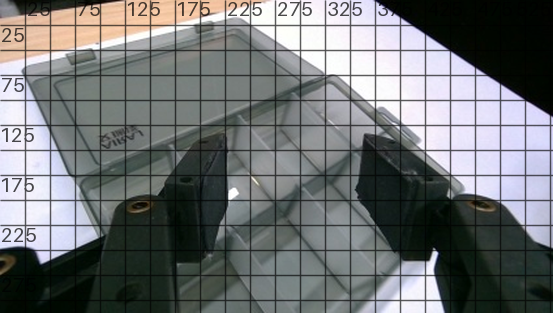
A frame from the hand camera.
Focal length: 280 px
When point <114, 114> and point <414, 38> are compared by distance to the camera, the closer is point <114, 114>.
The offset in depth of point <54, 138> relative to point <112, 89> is -0.04 m.
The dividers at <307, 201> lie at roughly 0.17 m from the camera.
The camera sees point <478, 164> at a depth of 0.27 m.
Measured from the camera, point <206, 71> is 0.26 m away.
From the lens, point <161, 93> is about 0.23 m away.
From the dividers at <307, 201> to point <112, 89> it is 0.18 m.
